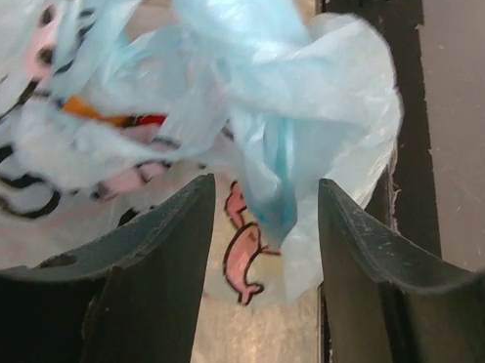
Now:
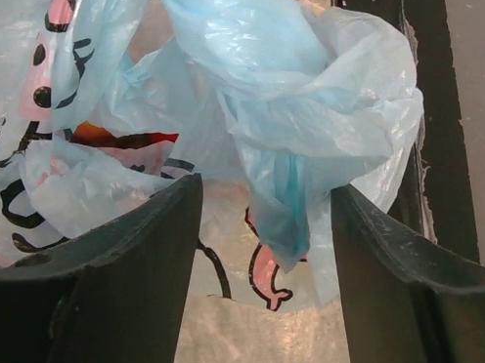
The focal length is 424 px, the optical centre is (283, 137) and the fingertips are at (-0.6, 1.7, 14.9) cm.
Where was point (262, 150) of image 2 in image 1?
[253, 114]
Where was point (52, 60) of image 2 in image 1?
[60, 22]
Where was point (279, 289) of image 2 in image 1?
[250, 282]
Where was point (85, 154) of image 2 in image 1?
[76, 122]
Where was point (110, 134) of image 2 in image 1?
[97, 112]
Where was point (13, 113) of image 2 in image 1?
[14, 71]
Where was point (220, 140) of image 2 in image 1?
[207, 123]
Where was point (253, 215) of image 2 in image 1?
[240, 189]
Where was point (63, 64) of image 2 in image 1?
[68, 29]
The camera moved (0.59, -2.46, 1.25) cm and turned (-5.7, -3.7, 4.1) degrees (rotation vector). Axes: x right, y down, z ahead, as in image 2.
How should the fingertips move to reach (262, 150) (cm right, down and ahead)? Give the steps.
In image 1: (253, 114)
Lens distortion: small
Corrected for the turn = (253, 114) rotated by (5.7, 3.7, -4.1) degrees = (277, 73)
Parallax in y = 73 - 150 = -77 px
Pixels from centre = 73 - 137 = -64 px
Depth = (focal length × move down - pixels from centre × move ahead) / parallax = (424 × (-2.46) - (-64) × 1.25) / (-77) = (-1043.04 - (-80)) / (-77) = -963.04 / (-77) = 12.5 cm
Right of the camera = (x - centre x) × depth / focal length = (262 - 283) × 12.5 / 424 = -0.6 cm
Down from the camera = (y - centre y) × depth / focal length = (150 - 137) × 12.5 / 424 = 0.4 cm
Offset = (right, down, depth) - fingertips = (-0.6, 0.4, 12.5) - (-0.6, 1.7, 14.9) = (0.0, -1.3, -2.4) cm
Would closing now pinch that exact spot? no
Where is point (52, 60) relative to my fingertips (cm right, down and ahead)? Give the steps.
In image 1: (60, 22)
Lens distortion: small
Corrected for the turn = (60, 22) rotated by (5.7, 3.7, -4.1) degrees = (79, -5)
Parallax in y = -5 - 60 = -65 px
Pixels from centre = -5 - 137 = -142 px
Depth = (focal length × move down - pixels from centre × move ahead) / parallax = (424 × (-2.46) - (-142) × 1.25) / (-65) = (-1043.04 - (-177.5)) / (-65) = -865.54 / (-65) = 13.3 cm
Right of the camera = (x - centre x) × depth / focal length = (52 - 283) × 13.3 / 424 = -7.2 cm
Down from the camera = (y - centre y) × depth / focal length = (60 - 137) × 13.3 / 424 = -2.4 cm
Offset = (right, down, depth) - fingertips = (-7.2, -2.4, 13.3) - (-0.6, 1.7, 14.9) = (-6.6, -4.1, -1.6) cm
Would closing now pinch that exact spot? no
